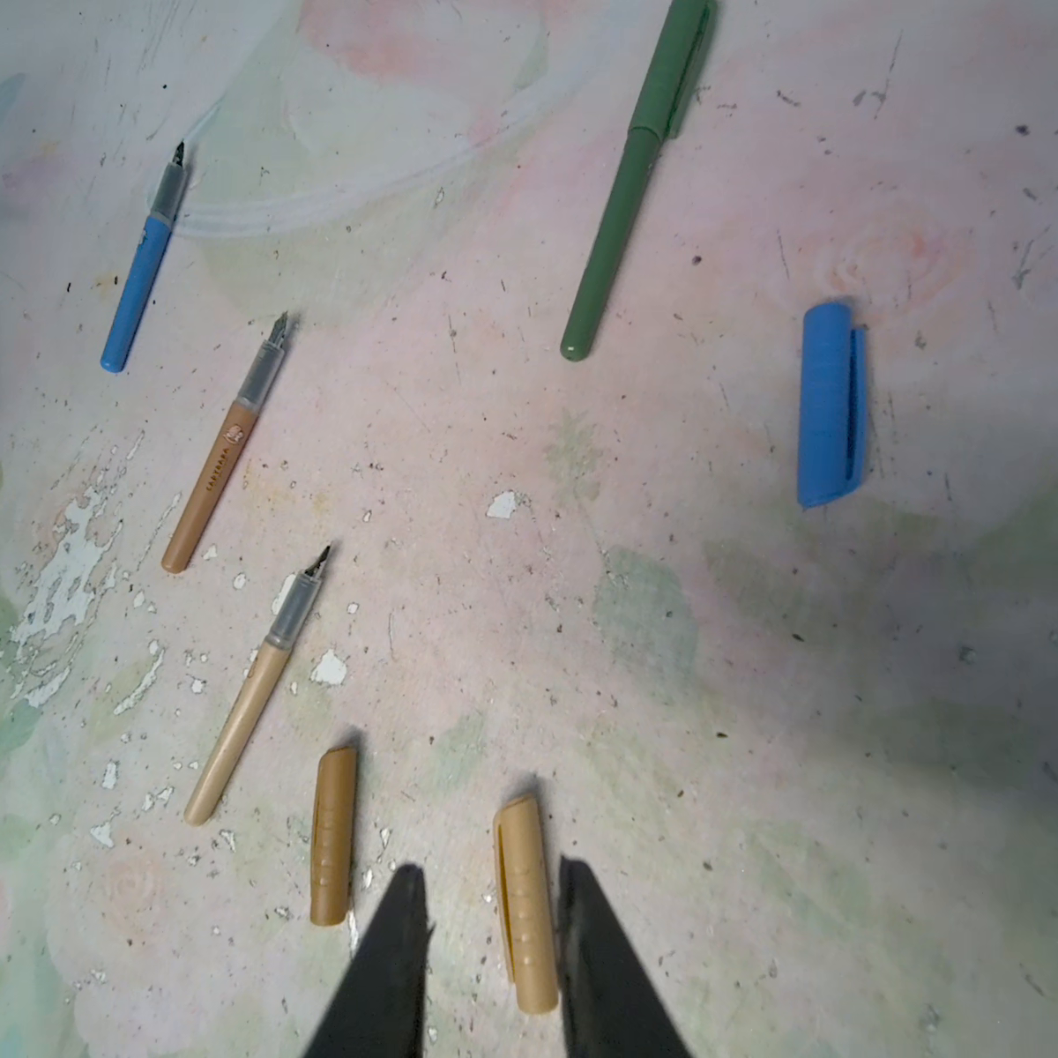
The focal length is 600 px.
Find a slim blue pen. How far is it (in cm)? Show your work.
Location: (138, 274)
Endpoints: (110, 372), (185, 147)
Apparent size = √((185 - 110)² + (372 - 147)²) = 237 px
Real size ≈ 12.4 cm
Depth = focal length · real size / apparent size = 600 · 12.4 / 237 = 31.4 cm
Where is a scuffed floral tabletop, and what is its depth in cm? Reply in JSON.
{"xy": [813, 733], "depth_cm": 17.5}
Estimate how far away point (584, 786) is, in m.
0.198
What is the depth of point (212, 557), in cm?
27.9
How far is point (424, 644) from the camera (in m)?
0.229
